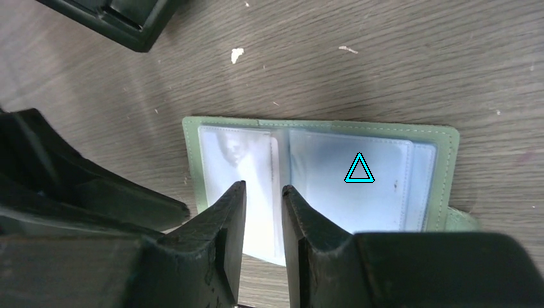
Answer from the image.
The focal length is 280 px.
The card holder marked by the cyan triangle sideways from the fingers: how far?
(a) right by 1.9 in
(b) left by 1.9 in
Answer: a
